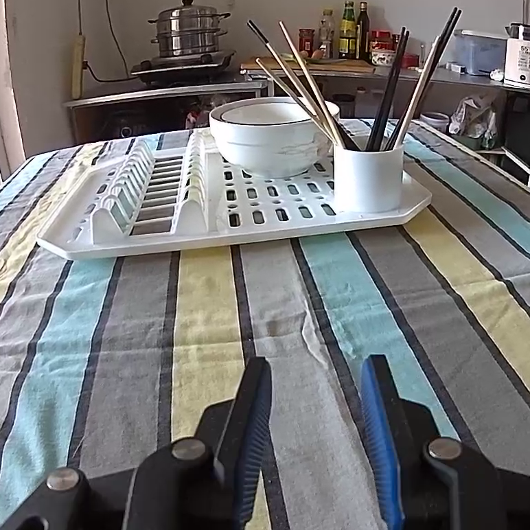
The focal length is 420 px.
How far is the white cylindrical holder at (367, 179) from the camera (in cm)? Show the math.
Physical size ≈ 6.5 cm
Edge pixels: (334, 180), (402, 179)
Size in pixels = √((402 - 334)² + (180 - 179)²) = 68 px
Depth = focal length · physical size / size in pixels = 420 · 6.5 / 68 = 40.1 cm
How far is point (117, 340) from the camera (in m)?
0.256
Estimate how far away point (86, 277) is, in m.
0.319
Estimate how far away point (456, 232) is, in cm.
39.2
